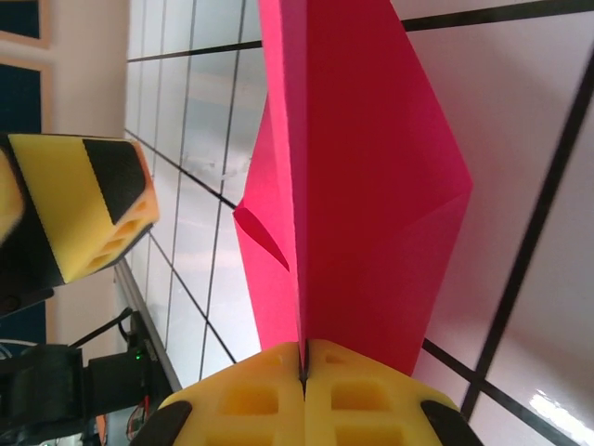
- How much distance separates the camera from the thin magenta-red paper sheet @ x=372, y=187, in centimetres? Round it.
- 10 cm.
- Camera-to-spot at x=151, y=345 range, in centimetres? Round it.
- 45 cm.
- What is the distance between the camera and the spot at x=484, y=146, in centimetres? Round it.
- 10 cm.
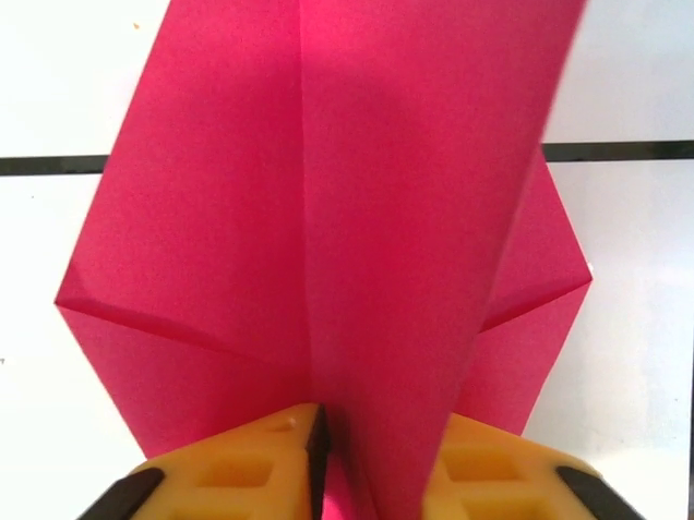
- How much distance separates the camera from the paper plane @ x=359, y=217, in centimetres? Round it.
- 7 cm.
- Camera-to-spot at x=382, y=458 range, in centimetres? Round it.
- 7 cm.
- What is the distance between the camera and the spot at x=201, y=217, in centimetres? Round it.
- 8 cm.
